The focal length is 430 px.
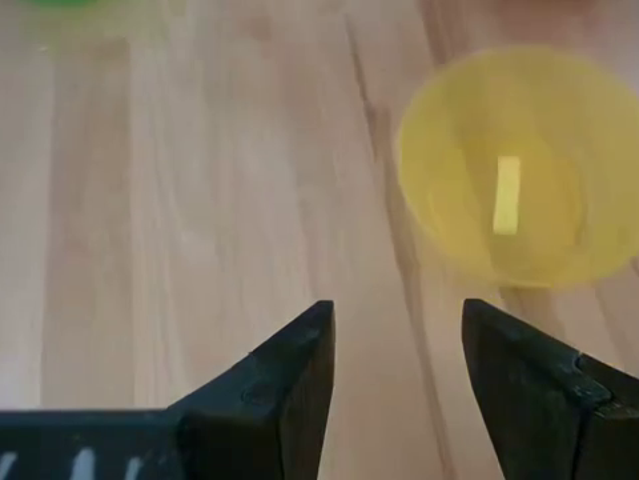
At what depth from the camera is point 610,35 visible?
240 millimetres

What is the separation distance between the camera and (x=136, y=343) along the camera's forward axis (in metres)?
0.226

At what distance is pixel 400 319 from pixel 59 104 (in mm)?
240

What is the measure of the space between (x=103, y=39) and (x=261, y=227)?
168 millimetres

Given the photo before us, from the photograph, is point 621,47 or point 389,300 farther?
point 621,47

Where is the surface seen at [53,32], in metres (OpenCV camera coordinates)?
(-0.169, -0.132, 0.293)

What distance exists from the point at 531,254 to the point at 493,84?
0.330 feet

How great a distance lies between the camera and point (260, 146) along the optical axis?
249 millimetres

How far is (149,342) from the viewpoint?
225 millimetres

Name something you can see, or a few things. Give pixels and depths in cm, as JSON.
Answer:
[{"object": "yellow bowl", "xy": [534, 163], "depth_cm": 22.2}]

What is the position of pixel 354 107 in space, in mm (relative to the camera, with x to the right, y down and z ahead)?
(21, -76, 248)

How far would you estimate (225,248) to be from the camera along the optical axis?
23.4 cm

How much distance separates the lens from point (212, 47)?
0.274 m

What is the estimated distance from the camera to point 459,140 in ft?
0.762

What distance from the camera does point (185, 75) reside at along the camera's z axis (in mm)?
271

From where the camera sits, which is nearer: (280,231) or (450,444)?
(450,444)

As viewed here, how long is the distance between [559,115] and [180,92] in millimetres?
220
